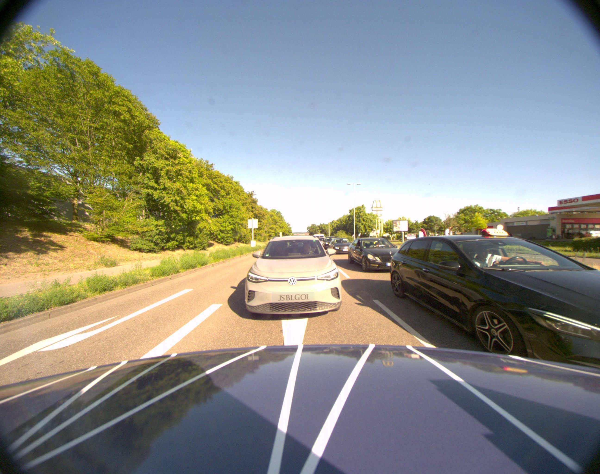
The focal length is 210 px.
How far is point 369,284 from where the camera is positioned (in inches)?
286

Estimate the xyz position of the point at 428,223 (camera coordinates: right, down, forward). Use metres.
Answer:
(40.44, -5.10, 67.09)

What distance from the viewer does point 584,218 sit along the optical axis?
113 ft

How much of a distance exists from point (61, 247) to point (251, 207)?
1392 inches

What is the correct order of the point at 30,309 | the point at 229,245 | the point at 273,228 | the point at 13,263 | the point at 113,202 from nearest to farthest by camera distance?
1. the point at 30,309
2. the point at 13,263
3. the point at 113,202
4. the point at 229,245
5. the point at 273,228

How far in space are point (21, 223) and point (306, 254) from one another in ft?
53.0

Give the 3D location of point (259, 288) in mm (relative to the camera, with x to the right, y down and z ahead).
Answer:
(-784, 938, 3981)

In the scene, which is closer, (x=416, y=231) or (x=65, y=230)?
(x=65, y=230)

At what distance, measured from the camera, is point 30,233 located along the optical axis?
10845mm

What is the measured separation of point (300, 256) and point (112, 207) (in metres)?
16.3

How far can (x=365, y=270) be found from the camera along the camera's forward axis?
29.2ft

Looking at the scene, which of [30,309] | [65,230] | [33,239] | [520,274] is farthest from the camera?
[65,230]

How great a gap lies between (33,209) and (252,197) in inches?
1453

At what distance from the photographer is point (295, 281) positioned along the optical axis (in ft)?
12.2

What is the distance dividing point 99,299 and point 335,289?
21.5 ft

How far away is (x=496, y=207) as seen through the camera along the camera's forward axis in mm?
61376

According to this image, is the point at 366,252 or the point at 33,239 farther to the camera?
the point at 33,239

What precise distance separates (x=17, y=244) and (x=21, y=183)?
8.96 ft

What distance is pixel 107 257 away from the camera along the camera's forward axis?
1086 cm

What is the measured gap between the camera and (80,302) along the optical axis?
5.30 m

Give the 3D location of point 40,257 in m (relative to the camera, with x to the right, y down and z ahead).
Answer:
(-11.69, 0.80, 9.44)

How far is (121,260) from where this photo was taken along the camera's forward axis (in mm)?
12093

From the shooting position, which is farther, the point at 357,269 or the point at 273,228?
the point at 273,228
